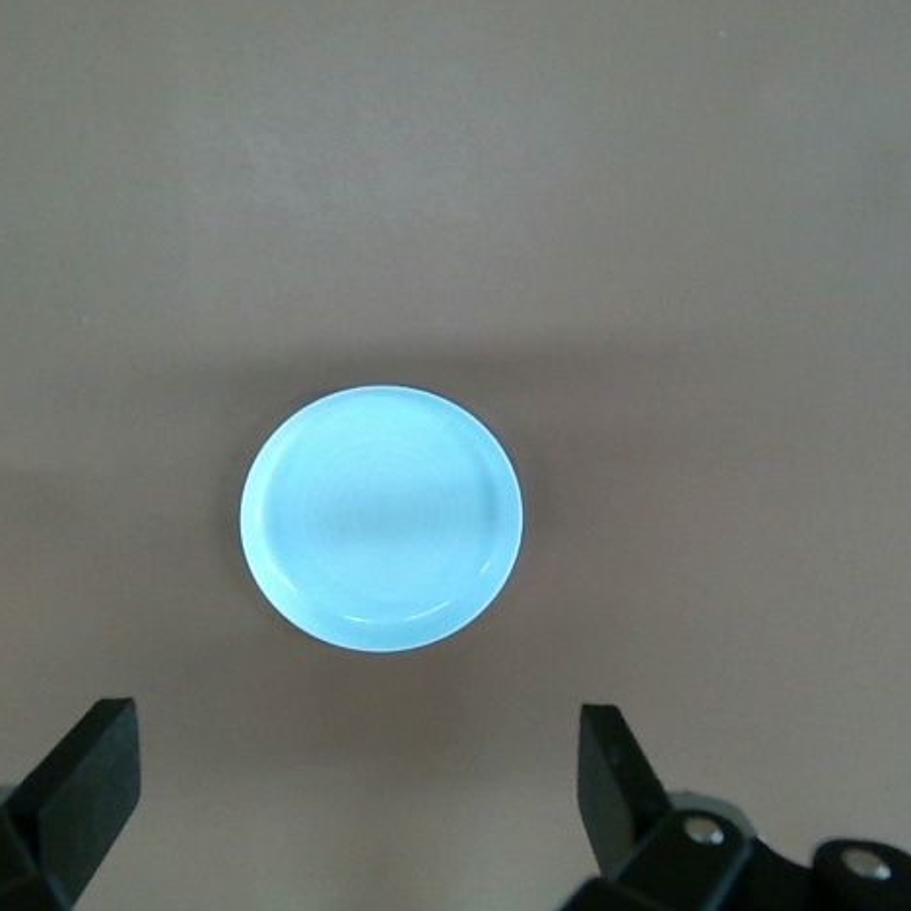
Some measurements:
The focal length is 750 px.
The light blue plate less wide than 7 cm?
no
How much distance separates the camera from the light blue plate?
The depth is 51.1 cm.
